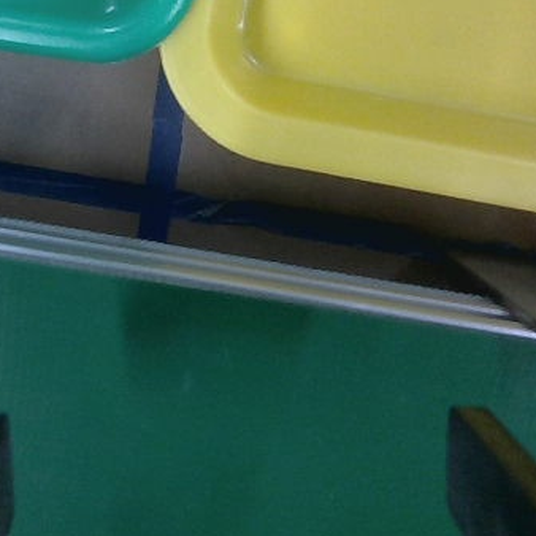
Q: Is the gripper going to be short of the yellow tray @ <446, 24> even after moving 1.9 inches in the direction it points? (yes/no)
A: yes
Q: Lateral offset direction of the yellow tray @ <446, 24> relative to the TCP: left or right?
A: right
